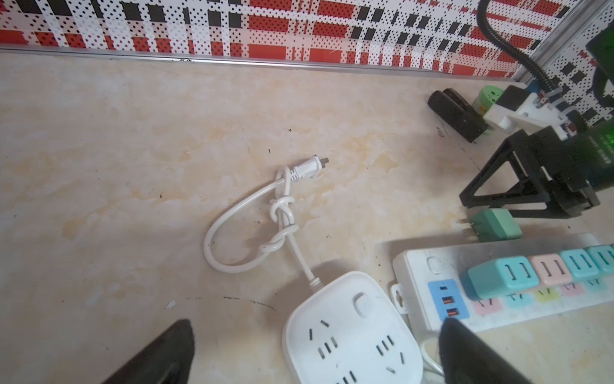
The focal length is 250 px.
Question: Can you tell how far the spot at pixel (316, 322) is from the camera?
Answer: It's 20.3 centimetres away.

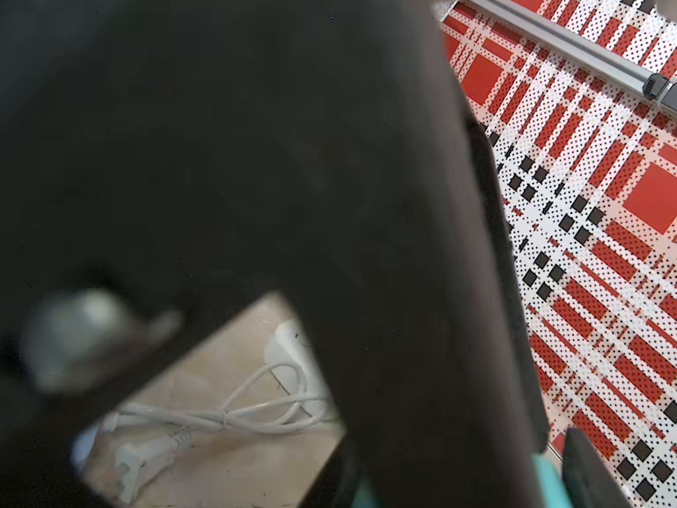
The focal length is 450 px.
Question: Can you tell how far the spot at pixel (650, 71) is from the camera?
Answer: It's 52.5 centimetres away.

